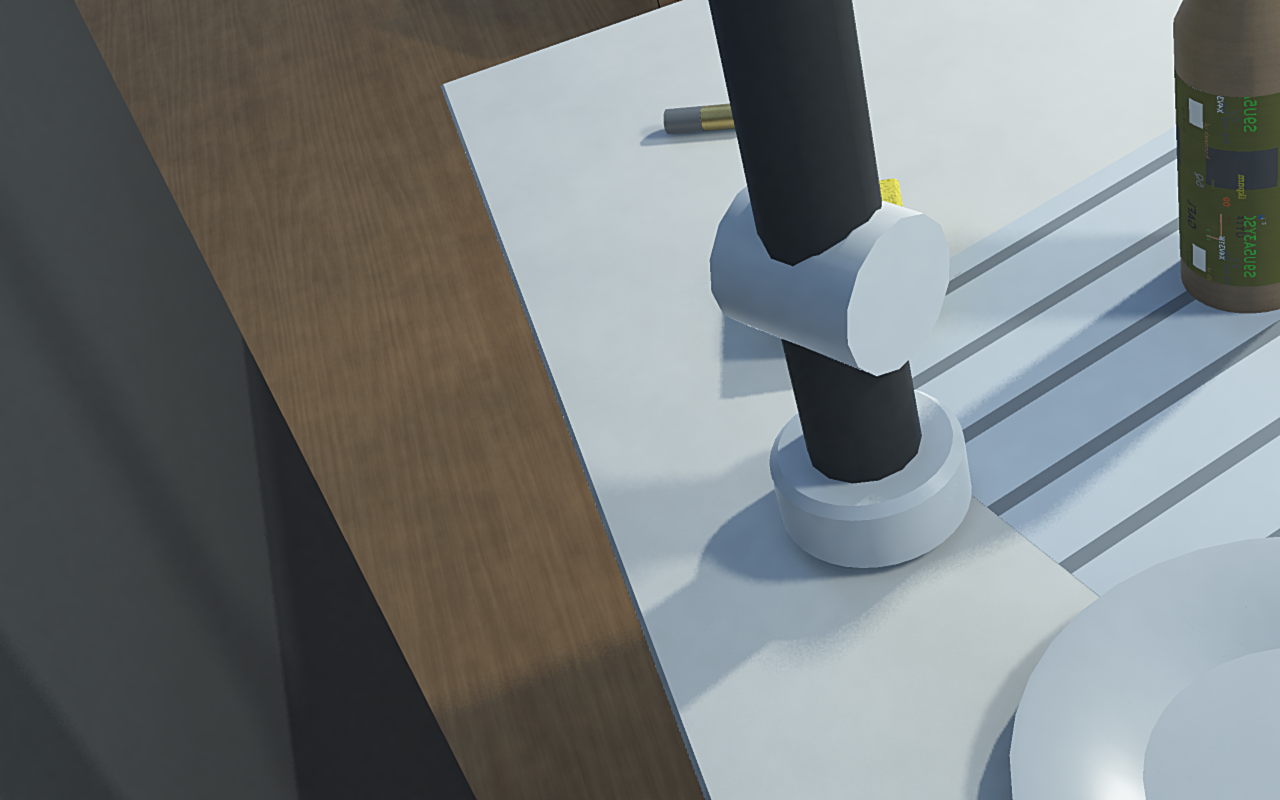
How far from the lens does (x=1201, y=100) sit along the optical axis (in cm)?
65.9

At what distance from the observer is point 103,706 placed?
576 mm

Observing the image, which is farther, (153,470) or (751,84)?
(153,470)

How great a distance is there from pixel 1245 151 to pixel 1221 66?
4.0cm

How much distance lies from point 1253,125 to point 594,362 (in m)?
0.32

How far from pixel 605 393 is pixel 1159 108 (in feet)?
1.07

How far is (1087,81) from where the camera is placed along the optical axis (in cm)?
88.1

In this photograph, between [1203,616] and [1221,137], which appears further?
[1221,137]

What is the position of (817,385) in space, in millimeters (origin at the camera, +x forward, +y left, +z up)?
(616, -67, 5)

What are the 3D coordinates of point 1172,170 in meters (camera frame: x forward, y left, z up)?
(0.805, -0.261, 0.112)

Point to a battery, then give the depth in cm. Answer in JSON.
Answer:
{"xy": [698, 119], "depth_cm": 92.6}

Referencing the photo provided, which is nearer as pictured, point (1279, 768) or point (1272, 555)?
point (1279, 768)

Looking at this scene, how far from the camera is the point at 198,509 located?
0.82 m

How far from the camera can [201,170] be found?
254.6 cm

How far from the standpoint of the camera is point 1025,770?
1.811 feet

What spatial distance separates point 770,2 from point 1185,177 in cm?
26.5

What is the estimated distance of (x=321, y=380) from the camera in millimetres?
2054

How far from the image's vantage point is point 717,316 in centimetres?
80.3
